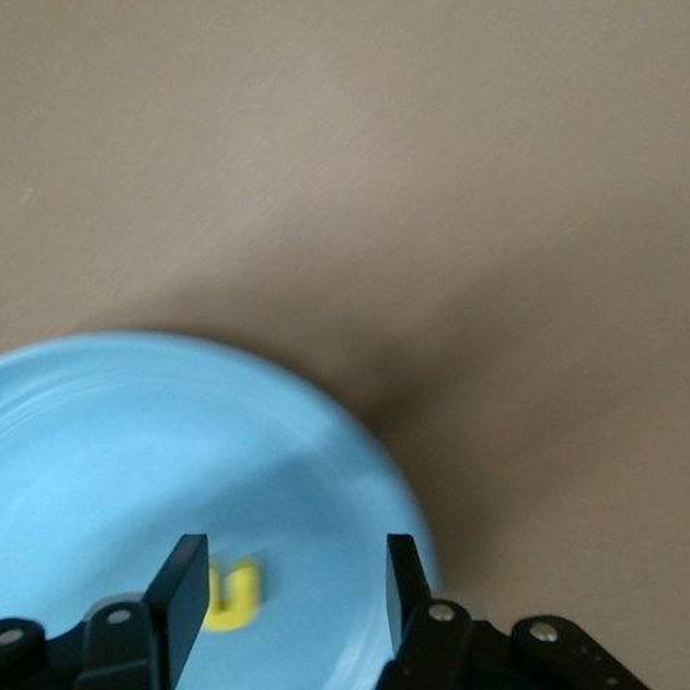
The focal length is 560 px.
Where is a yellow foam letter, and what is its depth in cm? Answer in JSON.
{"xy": [233, 595], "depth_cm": 19.9}
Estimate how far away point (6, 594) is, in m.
0.198
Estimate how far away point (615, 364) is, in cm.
20.4
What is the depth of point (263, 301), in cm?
19.4
